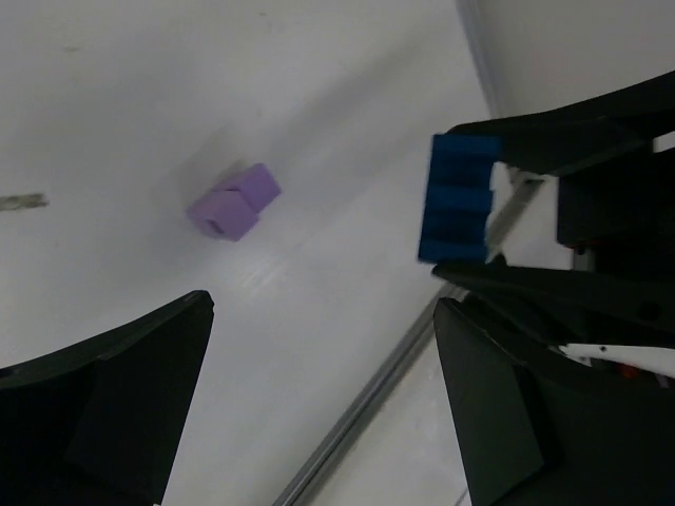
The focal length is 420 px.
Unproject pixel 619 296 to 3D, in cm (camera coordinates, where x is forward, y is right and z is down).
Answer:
(15.7, 10.8, 1.5)

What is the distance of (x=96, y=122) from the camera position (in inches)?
12.09

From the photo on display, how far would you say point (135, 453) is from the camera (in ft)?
0.318

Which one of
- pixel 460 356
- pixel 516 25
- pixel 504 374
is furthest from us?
pixel 516 25

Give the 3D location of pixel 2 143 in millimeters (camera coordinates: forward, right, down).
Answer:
(274, -224, -76)

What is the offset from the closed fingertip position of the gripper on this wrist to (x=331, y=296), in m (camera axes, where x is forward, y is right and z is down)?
(0.326, -0.001, 0.029)

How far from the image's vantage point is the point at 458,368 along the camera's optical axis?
11.9 centimetres

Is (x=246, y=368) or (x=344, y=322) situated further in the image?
(x=344, y=322)

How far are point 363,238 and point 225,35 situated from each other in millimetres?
255

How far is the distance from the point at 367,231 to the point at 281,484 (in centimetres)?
30.4

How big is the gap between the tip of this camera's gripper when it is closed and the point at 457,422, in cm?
5.9

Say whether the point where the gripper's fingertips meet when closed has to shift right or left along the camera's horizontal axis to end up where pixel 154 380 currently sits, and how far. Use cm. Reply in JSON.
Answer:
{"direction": "left", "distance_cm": 4.1}

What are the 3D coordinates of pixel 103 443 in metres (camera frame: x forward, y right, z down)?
(0.084, -0.048, 0.038)

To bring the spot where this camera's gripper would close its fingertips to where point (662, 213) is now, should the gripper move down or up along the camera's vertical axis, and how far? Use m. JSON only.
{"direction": "up", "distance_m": 0.036}

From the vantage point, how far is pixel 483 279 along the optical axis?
0.178 meters

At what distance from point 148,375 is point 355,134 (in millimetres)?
410

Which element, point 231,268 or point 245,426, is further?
point 245,426

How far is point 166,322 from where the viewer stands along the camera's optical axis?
4.44 inches

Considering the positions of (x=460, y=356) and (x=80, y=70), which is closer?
(x=460, y=356)

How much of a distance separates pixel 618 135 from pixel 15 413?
227mm

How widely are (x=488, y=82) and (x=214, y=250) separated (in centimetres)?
49.6

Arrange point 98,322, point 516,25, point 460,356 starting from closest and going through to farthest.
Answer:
point 460,356 → point 98,322 → point 516,25

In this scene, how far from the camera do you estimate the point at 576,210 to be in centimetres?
21.8

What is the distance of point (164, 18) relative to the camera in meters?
0.328

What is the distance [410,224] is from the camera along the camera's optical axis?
0.547 metres

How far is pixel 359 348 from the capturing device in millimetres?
513

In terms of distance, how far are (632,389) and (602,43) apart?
0.655m
